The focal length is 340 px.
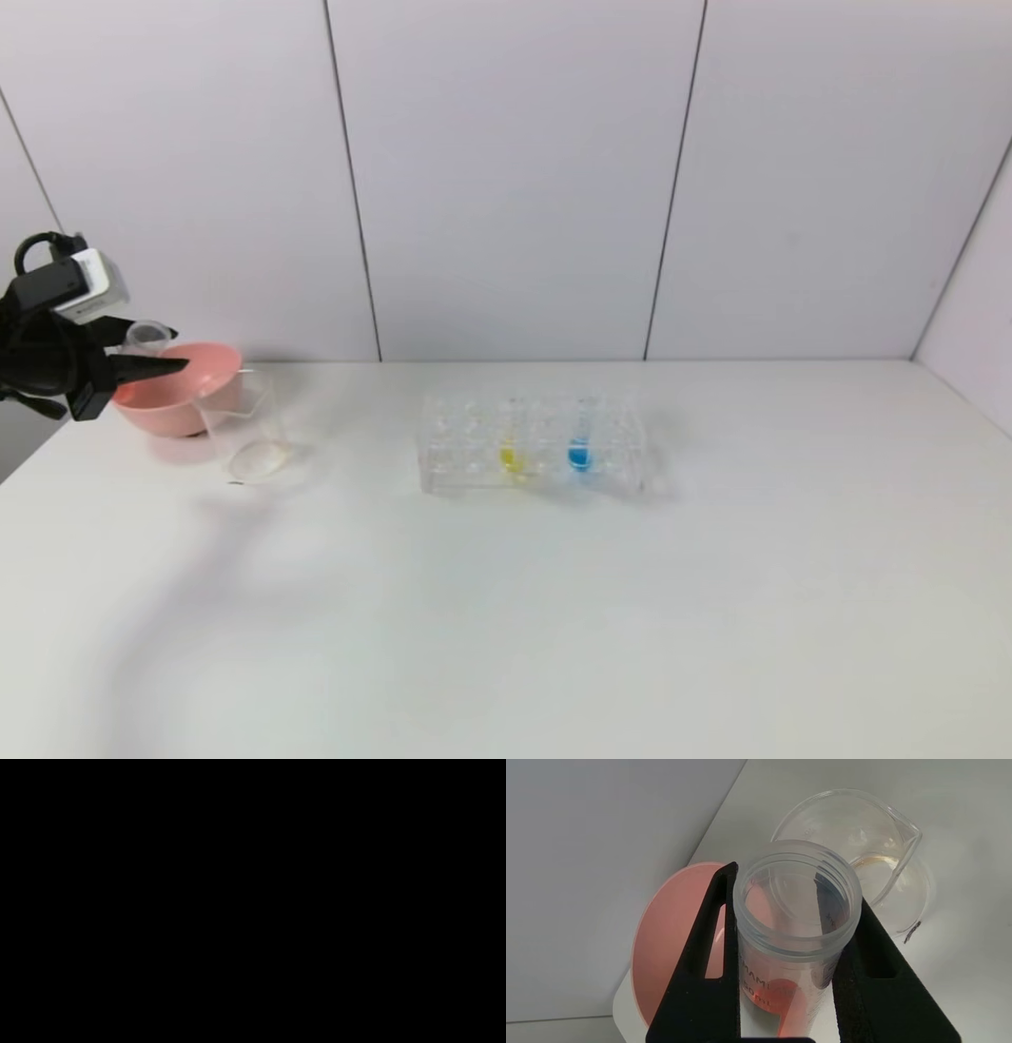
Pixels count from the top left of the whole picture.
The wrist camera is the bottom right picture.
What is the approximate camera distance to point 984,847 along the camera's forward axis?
0.243 m

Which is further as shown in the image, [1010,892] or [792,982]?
[1010,892]

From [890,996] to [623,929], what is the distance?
363mm

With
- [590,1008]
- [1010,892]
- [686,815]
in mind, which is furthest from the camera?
[590,1008]

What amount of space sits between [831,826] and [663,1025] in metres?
0.191

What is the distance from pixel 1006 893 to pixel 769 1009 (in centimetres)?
20.8

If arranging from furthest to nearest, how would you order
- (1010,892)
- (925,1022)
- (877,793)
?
(877,793) → (1010,892) → (925,1022)

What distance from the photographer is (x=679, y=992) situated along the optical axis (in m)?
0.075

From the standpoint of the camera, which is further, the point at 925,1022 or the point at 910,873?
the point at 910,873

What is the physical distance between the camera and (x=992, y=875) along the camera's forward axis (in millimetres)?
238

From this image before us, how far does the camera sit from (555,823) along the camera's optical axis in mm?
281

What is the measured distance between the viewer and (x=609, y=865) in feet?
1.100

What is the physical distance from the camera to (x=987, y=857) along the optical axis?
241 mm

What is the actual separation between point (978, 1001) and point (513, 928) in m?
0.376

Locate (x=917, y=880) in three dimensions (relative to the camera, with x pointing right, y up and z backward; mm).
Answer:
(122, 16, -263)

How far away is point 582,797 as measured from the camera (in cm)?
28.5

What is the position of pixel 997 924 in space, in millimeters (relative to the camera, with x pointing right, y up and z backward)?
(160, -15, -231)

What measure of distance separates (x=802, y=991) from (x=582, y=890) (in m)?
0.296

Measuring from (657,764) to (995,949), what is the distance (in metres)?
0.314

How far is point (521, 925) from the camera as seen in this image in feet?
0.998

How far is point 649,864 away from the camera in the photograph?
0.367 metres

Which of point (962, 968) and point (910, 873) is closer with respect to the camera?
point (962, 968)

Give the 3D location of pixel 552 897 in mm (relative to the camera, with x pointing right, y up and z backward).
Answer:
(-193, 3, -311)
